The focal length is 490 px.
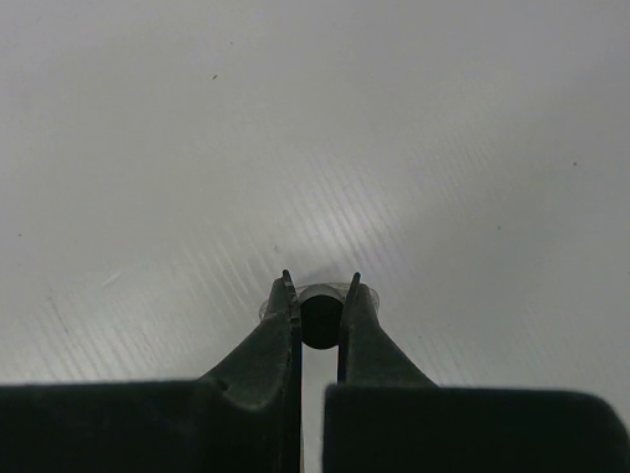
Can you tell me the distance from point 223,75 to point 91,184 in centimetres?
7.4

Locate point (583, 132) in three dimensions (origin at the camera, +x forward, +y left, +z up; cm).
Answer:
(22.5, -13.0, 5.0)

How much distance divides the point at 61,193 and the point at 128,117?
0.140ft

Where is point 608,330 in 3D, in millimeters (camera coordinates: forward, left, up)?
(218, -137, -44)

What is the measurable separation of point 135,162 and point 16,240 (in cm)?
5.8

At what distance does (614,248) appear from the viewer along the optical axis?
221 millimetres

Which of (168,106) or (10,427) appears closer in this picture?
(10,427)

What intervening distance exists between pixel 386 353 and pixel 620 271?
0.184m

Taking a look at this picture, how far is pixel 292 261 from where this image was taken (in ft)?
0.702

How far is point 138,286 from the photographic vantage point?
0.210 meters

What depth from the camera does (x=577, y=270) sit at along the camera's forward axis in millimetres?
219

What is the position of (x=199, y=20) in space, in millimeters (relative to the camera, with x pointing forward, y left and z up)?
(221, 52, 97)

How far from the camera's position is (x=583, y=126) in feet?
0.739

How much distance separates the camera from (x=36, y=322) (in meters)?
0.208

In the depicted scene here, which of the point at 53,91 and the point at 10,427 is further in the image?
the point at 53,91

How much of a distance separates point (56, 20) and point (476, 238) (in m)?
0.210

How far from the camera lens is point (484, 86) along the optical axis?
225 mm

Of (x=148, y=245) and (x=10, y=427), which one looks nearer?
(x=10, y=427)

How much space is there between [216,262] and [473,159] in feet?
0.410

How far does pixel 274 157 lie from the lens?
21.7 centimetres

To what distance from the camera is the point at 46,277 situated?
0.209 metres
